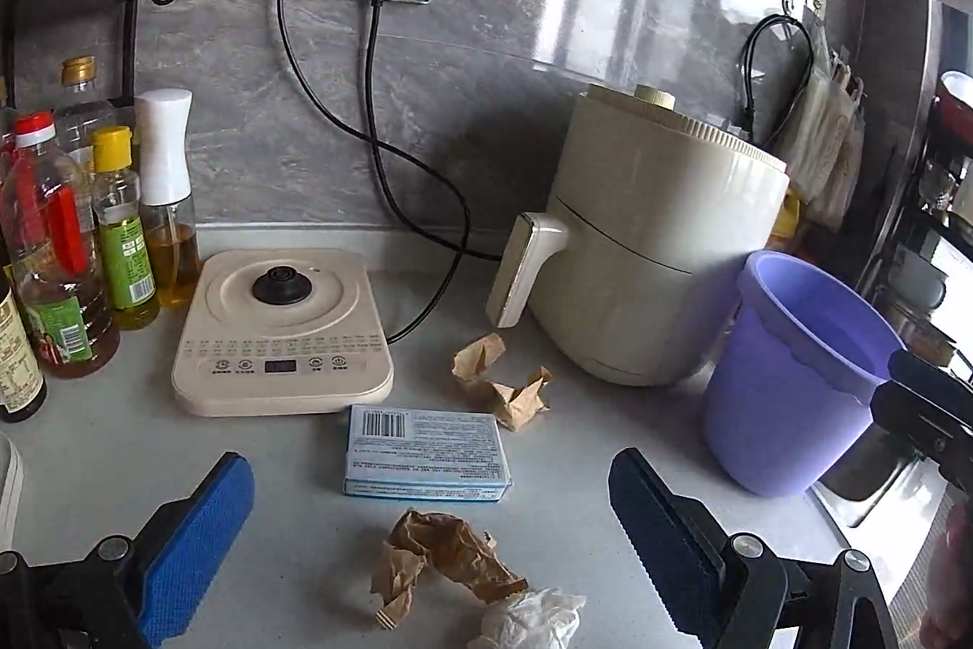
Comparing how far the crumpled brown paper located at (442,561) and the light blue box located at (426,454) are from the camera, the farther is the light blue box.
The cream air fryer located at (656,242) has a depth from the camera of 319mm.
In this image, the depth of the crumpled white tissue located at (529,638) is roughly 187mm.
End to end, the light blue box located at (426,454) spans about 106mm.
